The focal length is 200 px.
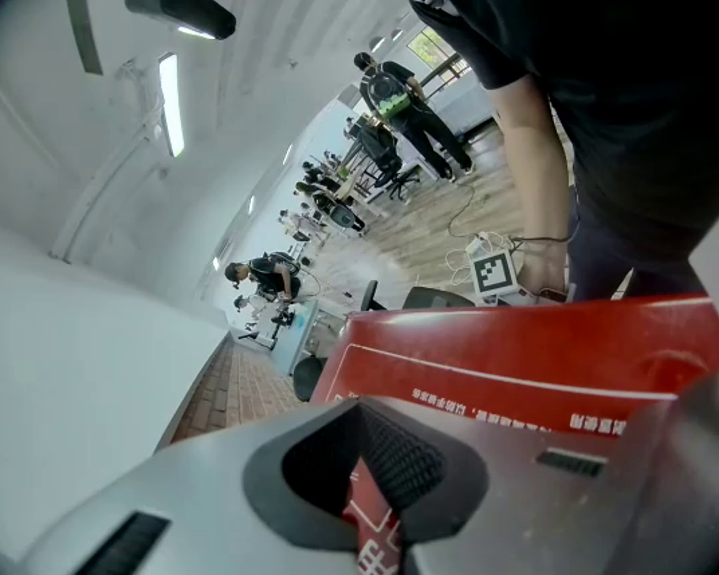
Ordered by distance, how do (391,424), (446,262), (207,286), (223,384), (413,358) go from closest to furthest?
(391,424), (413,358), (223,384), (446,262), (207,286)

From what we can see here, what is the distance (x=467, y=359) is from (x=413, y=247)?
105.12 inches

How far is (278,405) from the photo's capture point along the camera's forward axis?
93.5 cm

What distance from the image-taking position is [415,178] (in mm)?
3515

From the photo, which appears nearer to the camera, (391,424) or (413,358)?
(391,424)

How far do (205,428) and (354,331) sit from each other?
674mm

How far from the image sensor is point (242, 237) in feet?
11.87

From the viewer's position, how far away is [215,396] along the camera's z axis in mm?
706

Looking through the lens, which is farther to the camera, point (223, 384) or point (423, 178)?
point (423, 178)

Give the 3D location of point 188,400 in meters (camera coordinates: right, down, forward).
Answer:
(-0.465, 0.302, 0.400)

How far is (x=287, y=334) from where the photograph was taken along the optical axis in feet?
8.00

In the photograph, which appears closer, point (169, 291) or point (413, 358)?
point (413, 358)

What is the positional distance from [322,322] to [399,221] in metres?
2.16

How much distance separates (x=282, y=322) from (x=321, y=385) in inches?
105.92

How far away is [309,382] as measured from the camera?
2.925ft

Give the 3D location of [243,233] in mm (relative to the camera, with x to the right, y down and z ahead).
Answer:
(-2293, -1085, 3622)

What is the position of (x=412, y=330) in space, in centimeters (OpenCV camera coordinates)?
(3.4, 2.7, 12.4)

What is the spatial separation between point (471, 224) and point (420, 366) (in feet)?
7.85

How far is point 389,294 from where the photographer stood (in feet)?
8.20

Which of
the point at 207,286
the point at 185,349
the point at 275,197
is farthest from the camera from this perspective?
the point at 275,197

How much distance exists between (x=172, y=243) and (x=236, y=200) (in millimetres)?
1188

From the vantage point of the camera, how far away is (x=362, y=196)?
4312 mm

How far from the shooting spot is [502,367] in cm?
6.9
